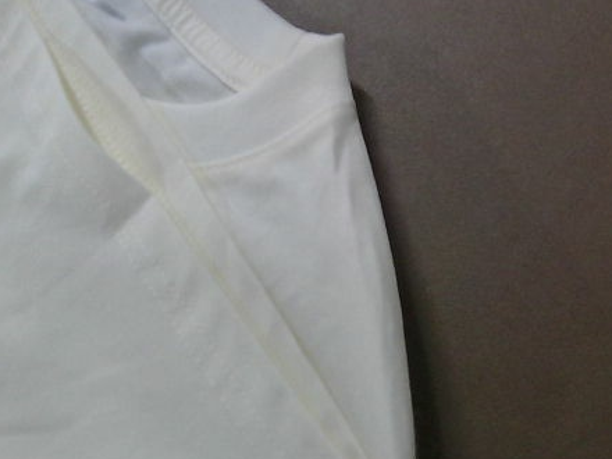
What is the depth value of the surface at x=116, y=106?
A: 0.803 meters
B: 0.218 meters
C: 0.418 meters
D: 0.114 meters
B: 0.218 meters

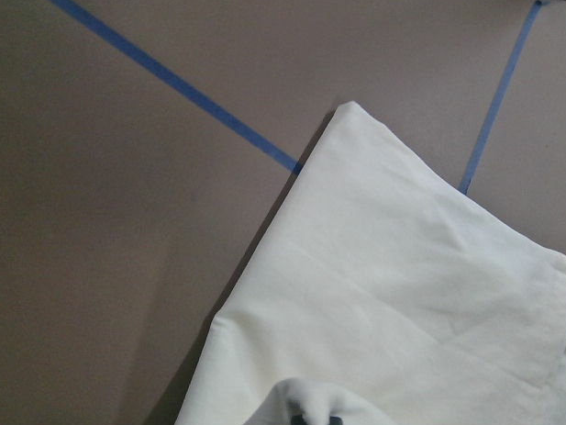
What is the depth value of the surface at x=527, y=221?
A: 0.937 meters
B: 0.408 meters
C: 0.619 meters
B: 0.408 meters

